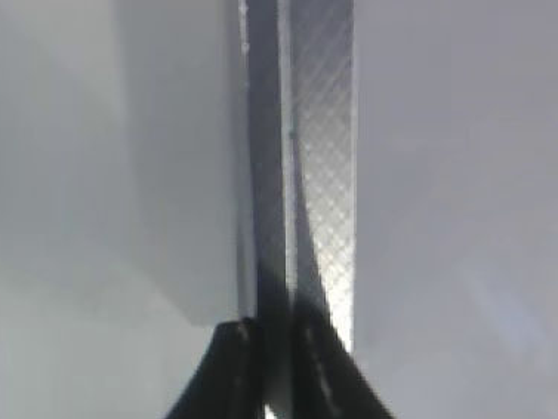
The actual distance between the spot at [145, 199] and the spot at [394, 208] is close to 4 centimeters.
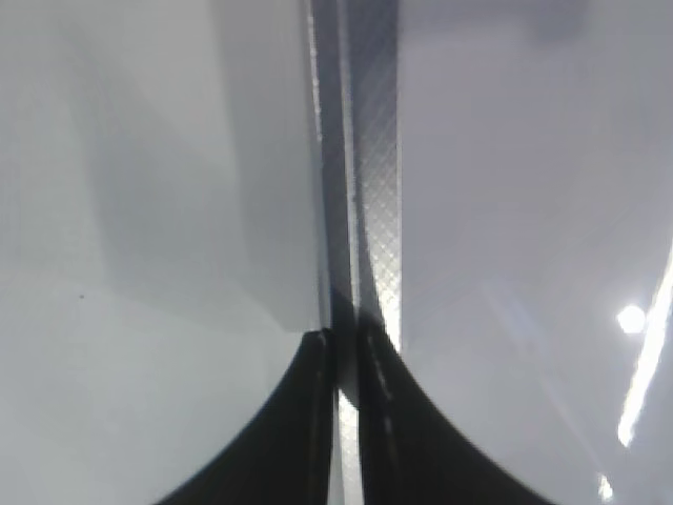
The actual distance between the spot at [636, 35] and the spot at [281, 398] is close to 10 centimeters.
